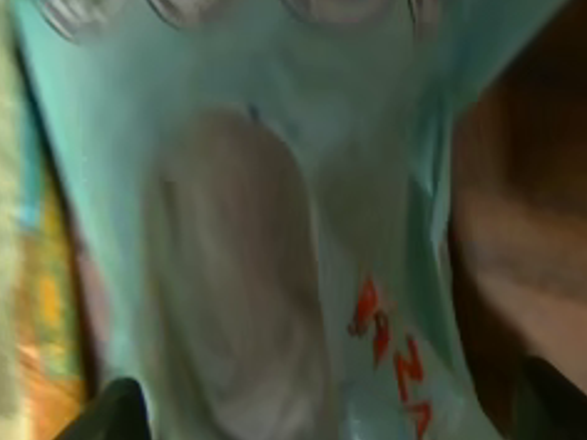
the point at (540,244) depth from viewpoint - 4.8in
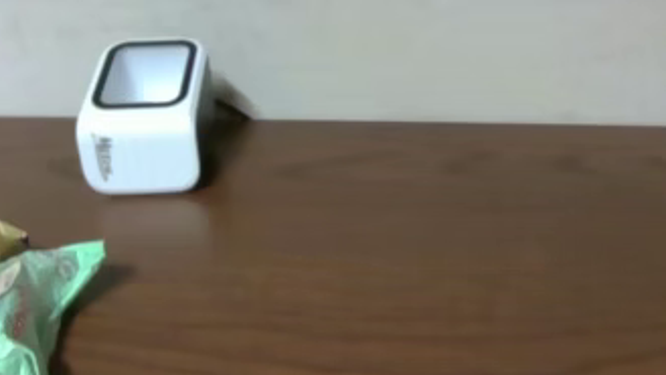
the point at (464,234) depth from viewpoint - 17.1in
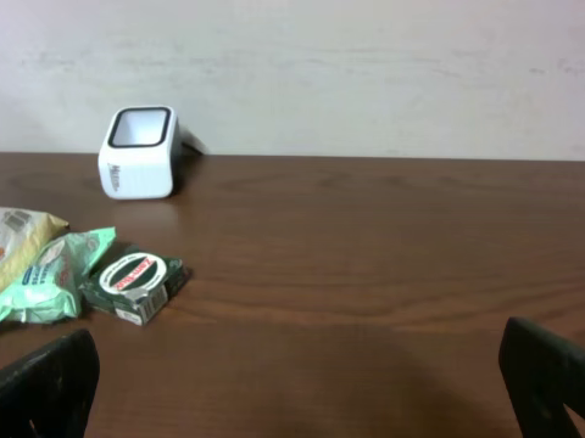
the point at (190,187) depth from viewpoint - 20.5in
